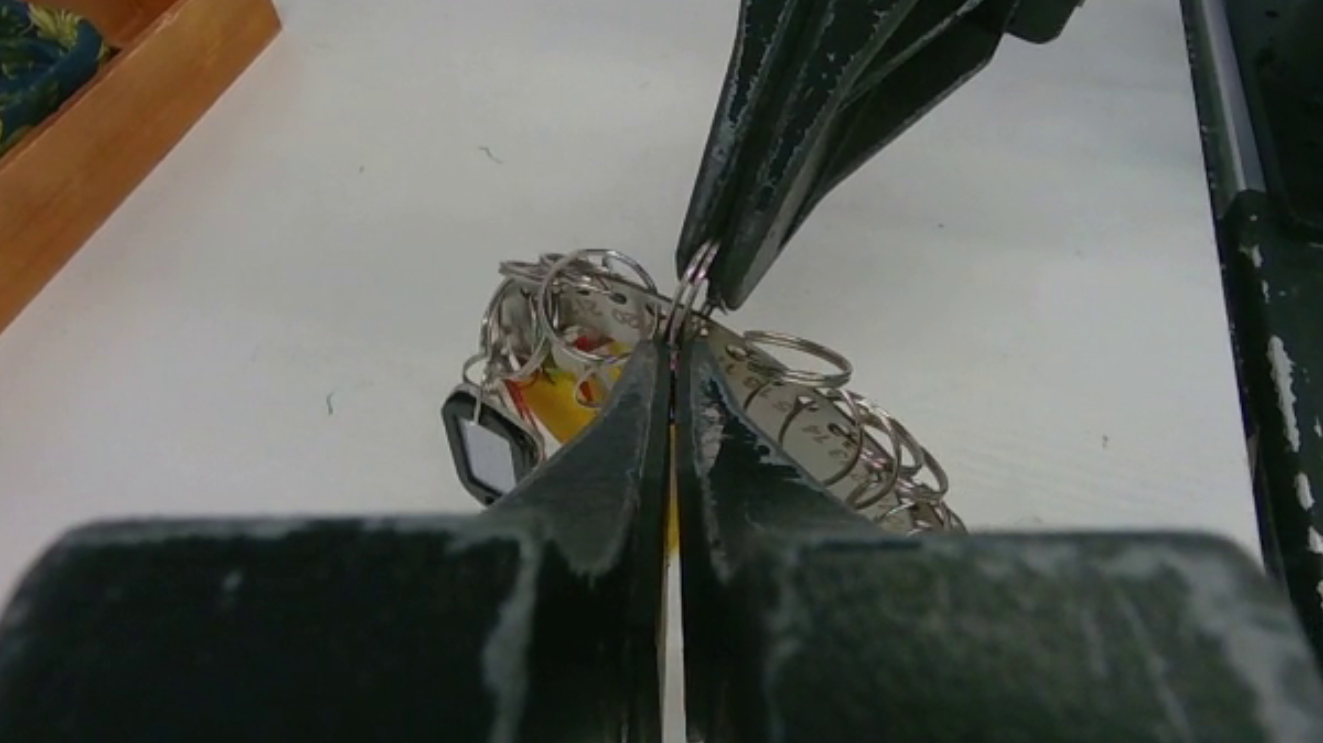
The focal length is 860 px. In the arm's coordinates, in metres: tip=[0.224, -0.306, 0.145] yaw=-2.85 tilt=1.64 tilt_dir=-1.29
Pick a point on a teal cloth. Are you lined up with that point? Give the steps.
Teal cloth: pixel (29, 51)
Going straight down, the gripper lands at: (674, 358)
Offset right in the image ≈ -0.296 m
Offset up in the image ≈ 0.239 m
Image right, in the arm's axes = (cos(yaw), sin(yaw)) = (cos(-2.85), sin(-2.85)) = (-0.958, -0.287)
Image up, in the arm's axes = (-sin(yaw), cos(yaw)) = (0.287, -0.958)
Move = offset right × image right + offset up × image up = -0.296 × (-0.958, -0.287) + 0.239 × (0.287, -0.958) = (0.352, -0.144) m
Goal = tip + move = (0.224, -0.306) + (0.352, -0.144) = (0.576, -0.450) m
Length of the move = √(0.352² + (-0.144)²) = 0.380 m
Lined up (within 0.02 m)? 0.380 ≥ 0.02, so no
